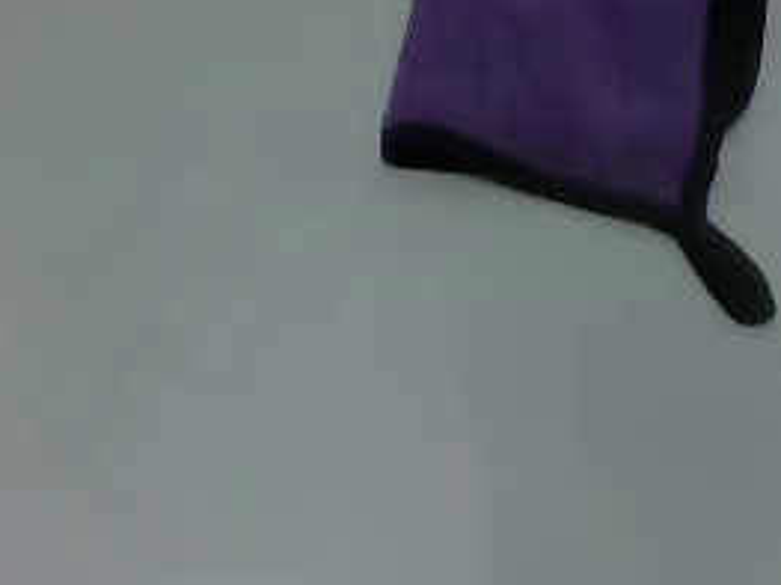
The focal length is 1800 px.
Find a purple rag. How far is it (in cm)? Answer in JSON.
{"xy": [565, 51], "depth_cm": 58.6}
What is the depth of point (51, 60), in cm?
60.7
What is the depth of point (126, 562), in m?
0.512
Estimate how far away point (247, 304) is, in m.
0.557
